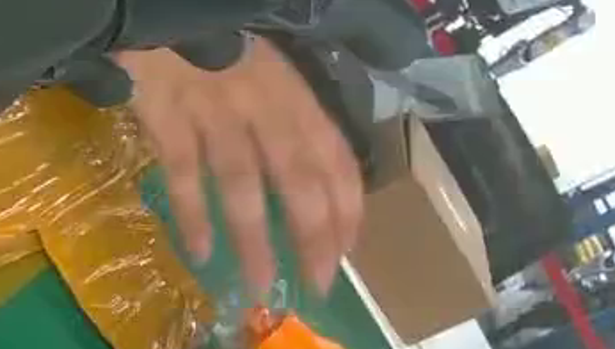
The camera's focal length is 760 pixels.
**From the camera, how far is the surface at (502, 259)?
a. 177.1 cm b. 357.3 cm**
a

**How much farther from the viewer is the surface at (525, 2) than the surface at (399, 205)?
a. 1332.8 cm b. 717.6 cm c. 208.0 cm d. 386.4 cm**
c

**How much distance separates the camera from the surface at (411, 328)?
a. 55.6 cm b. 89.8 cm**
b

**Checking: how far is the surface at (525, 2) from the surface at (411, 328)?
a. 110.7 cm b. 229.7 cm**
b

**Verify: the surface at (331, 89) has smaller depth from the camera than the surface at (16, 319).
a. No b. Yes**
a

